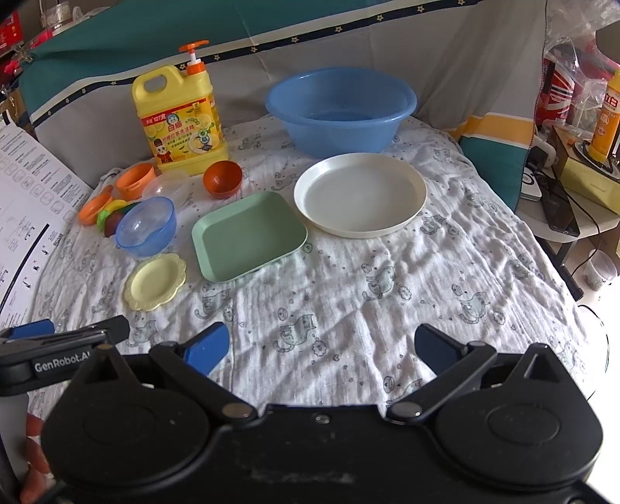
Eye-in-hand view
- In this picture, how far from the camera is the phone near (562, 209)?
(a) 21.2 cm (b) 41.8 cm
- b
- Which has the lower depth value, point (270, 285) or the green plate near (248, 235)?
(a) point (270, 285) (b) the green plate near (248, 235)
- a
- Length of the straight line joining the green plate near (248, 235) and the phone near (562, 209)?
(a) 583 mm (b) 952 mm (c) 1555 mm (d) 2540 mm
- a
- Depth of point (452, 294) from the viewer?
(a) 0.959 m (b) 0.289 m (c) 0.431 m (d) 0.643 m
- b
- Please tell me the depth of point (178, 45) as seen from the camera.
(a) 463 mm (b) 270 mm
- a
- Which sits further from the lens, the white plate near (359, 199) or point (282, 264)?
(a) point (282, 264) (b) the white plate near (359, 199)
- b
